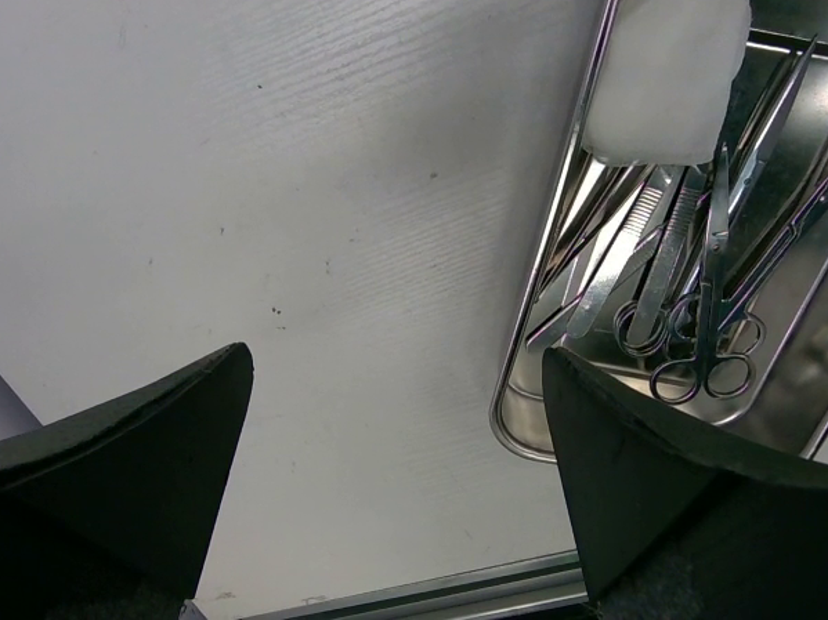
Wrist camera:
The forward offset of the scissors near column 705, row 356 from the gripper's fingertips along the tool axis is 72mm.
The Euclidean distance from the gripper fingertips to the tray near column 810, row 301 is 227mm.
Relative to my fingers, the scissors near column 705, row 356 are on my right.
